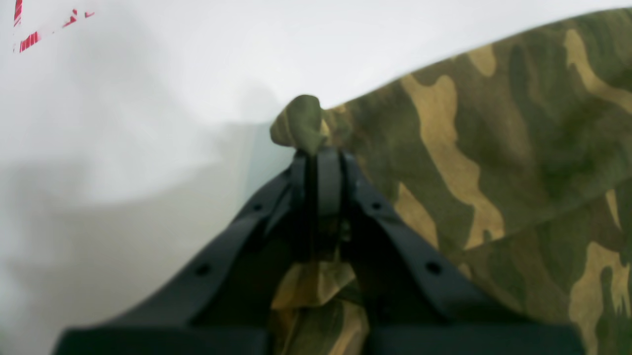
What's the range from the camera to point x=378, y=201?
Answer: 88 mm
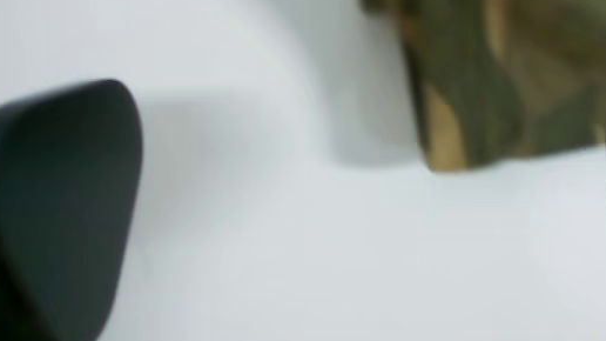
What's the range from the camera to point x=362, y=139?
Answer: 188 mm
